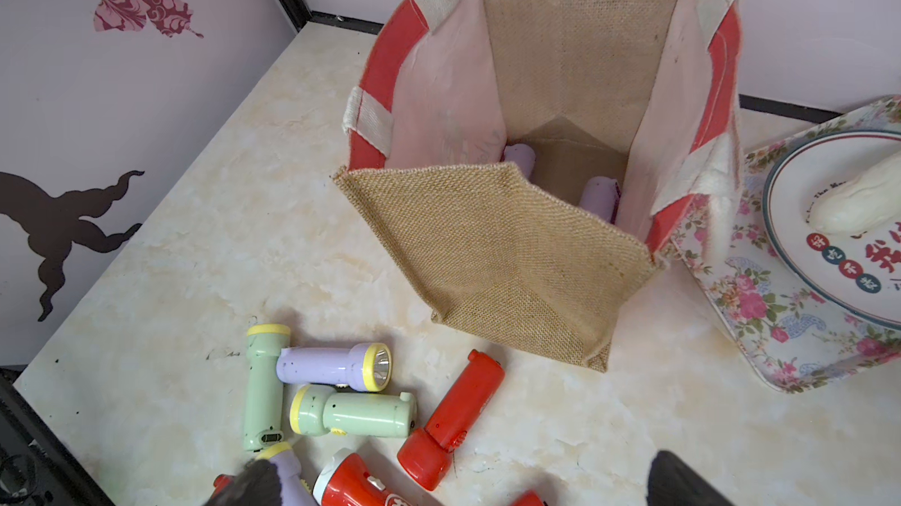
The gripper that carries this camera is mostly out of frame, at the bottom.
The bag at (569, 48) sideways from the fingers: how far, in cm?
right 9.1
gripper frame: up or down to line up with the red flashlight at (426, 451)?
down
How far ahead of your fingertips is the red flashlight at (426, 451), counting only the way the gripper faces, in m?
0.171
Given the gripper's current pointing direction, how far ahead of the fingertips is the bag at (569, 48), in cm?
32.0
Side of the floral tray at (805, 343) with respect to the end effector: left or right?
right
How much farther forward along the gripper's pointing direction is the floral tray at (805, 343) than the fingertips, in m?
0.218
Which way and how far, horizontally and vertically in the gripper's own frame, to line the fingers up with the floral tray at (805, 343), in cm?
right 31.0 and down 12.6
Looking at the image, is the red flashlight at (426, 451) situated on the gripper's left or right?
left
